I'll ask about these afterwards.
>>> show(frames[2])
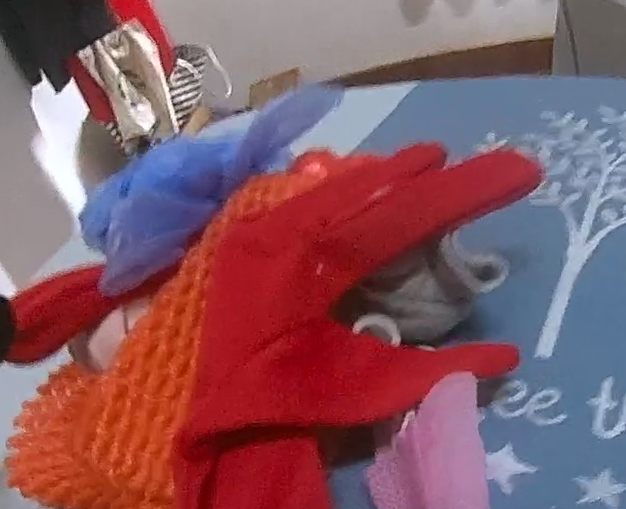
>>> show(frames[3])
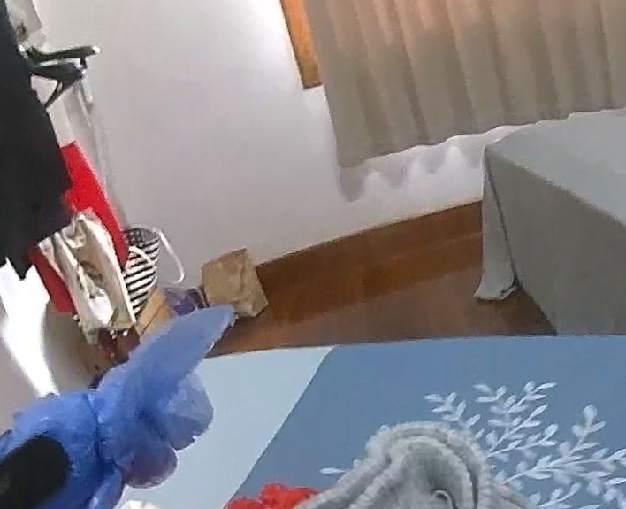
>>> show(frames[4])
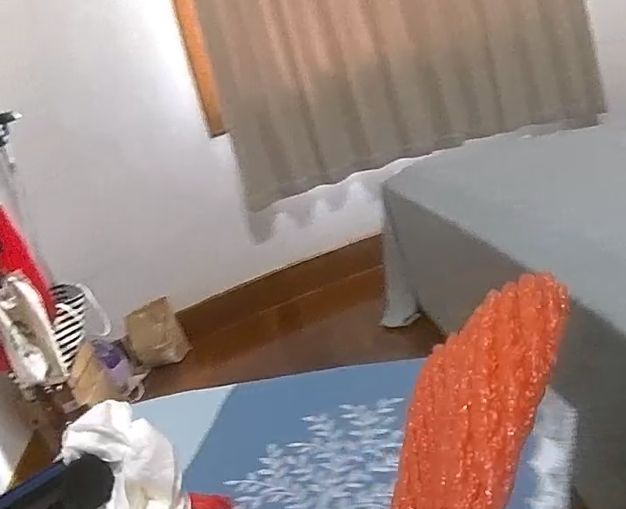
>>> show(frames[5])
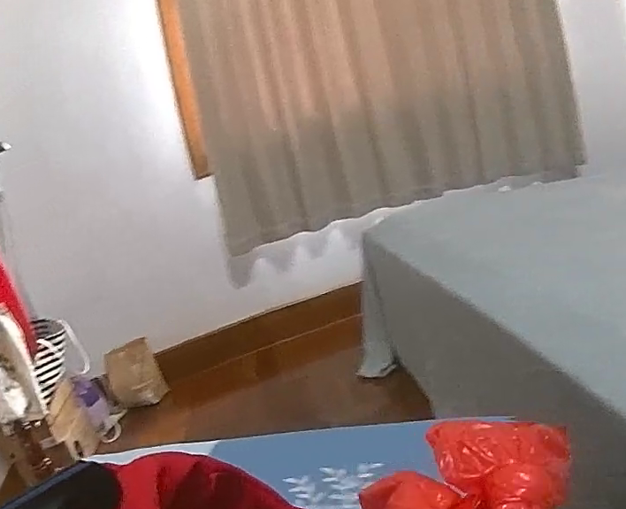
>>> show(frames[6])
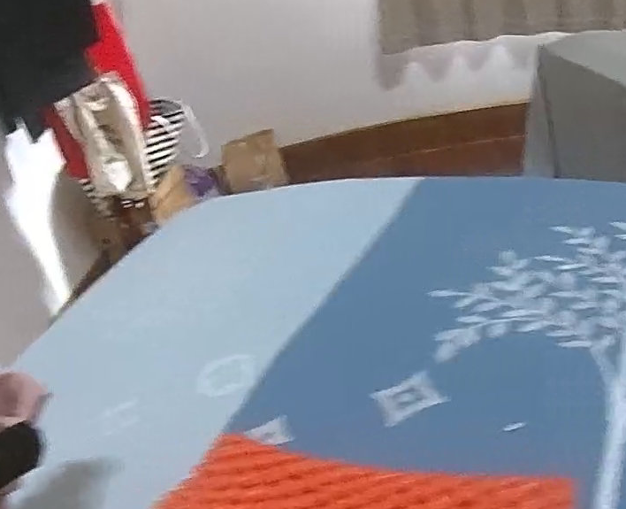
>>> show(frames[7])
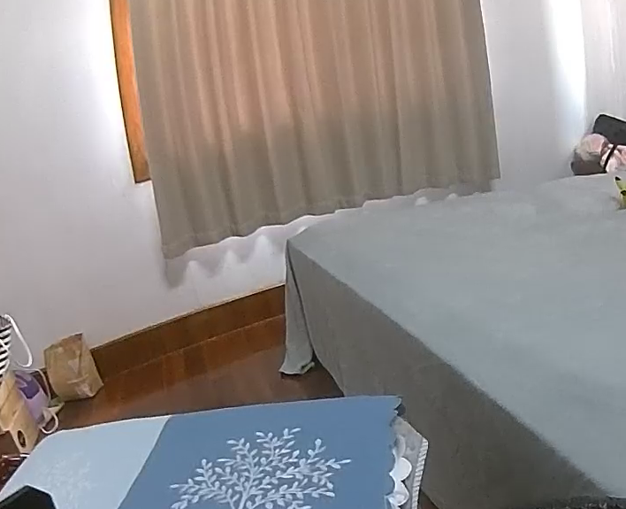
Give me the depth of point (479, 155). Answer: approximately 260.9 centimeters
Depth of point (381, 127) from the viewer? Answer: approximately 247.3 centimeters
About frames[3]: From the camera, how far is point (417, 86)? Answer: approximately 199.3 centimeters
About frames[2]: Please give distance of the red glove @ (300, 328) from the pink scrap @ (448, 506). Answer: approximately 6.3 centimeters
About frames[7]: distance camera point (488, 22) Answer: approximately 256.1 centimeters
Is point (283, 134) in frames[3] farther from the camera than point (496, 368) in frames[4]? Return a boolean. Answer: true
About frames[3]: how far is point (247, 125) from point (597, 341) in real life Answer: approximately 194.7 centimeters
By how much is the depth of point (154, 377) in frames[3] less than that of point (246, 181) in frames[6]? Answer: 197.7 centimeters
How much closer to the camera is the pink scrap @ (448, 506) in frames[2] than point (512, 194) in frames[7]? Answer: 193.1 centimeters
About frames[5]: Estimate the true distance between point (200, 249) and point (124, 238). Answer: approximately 34.3 centimeters
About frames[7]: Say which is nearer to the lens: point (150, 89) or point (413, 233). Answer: point (413, 233)
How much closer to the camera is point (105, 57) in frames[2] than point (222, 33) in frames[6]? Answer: 72.8 centimeters
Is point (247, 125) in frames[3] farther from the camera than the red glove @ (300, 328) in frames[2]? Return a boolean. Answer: true
